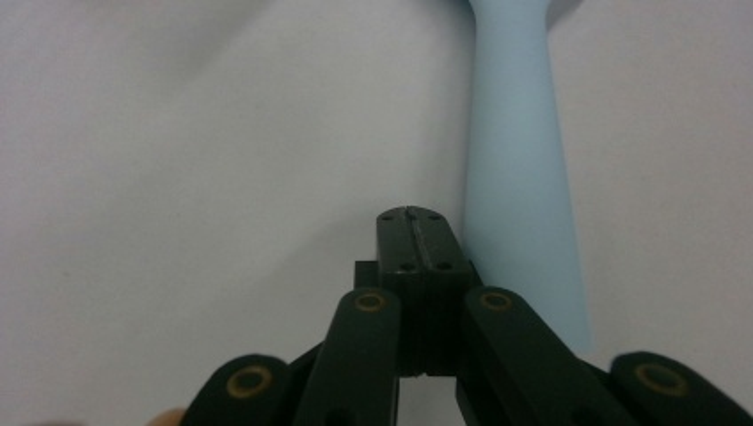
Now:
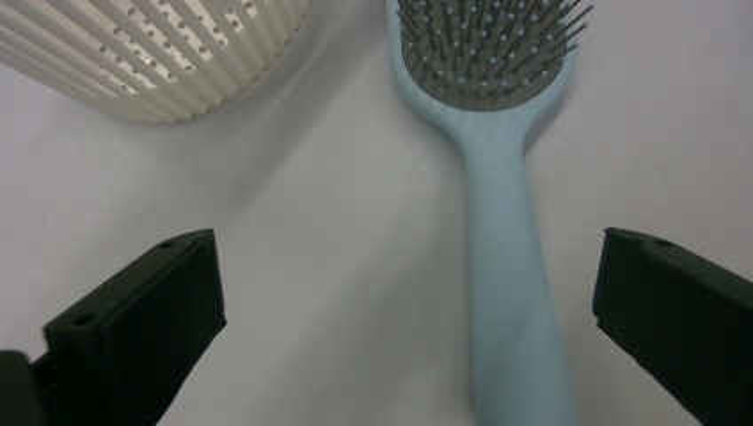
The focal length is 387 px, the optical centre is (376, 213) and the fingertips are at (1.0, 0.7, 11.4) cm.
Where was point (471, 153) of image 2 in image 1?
[486, 11]
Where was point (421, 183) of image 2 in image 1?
[423, 58]
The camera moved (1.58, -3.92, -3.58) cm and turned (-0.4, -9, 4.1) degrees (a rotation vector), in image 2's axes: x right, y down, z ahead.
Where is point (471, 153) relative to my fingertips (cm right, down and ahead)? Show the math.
Same point in image 1: (486, 11)
Lens distortion: small
With the camera's turn undone = (486, 11) rotated by (0.4, 9, -4.1) degrees = (540, -14)
Shift in y = -14 − 153 = -167 px
Pixels from centre = -14 − 213 = -227 px
Depth = (focal length × move down − pixels from centre × move ahead) ÷ shift = (387 × (-3.92) − (-227) × (-3.58)) ÷ (-167) = (-1517.04 − 812.66) ÷ (-167) = -2329.7 ÷ (-167) = 14.0 cm
Right of the camera = (x − centre x) × depth ÷ focal length = (471 − 376) × 14.0 ÷ 387 = 3.4 cm
Down from the camera = (y − centre y) × depth ÷ focal length = (153 − 213) × 14.0 ÷ 387 = -2.2 cm
Offset = (right, down, depth) − fingertips = (3.4, -2.2, 14.0) − (1.0, 0.7, 11.4) = (2.4, -2.9, 2.6) cm
Between the fingers? no
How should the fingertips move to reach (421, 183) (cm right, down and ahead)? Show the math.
Same point in image 1: (423, 58)
Lens distortion: small
With the camera's turn undone = (423, 58) rotated by (0.4, 9, -4.1) degrees = (475, 45)
Shift in y = 45 − 183 = -138 px
Pixels from centre = 45 − 213 = -168 px
Depth = (focal length × move down − pixels from centre × move ahead) ÷ shift = (387 × (-3.92) − (-168) × (-3.58)) ÷ (-138) = (-1517.04 − 601.44) ÷ (-138) = -2118.48 ÷ (-138) = 15.4 cm
Right of the camera = (x − centre x) × depth ÷ focal length = (421 − 376) × 15.4 ÷ 387 = 1.8 cm
Down from the camera = (y − centre y) × depth ÷ focal length = (183 − 213) × 15.4 ÷ 387 = -1.2 cm
Offset = (right, down, depth) − fingertips = (1.8, -1.2, 15.4) − (1.0, 0.7, 11.4) = (0.8, -1.9, 4.0) cm
Between the fingers? no
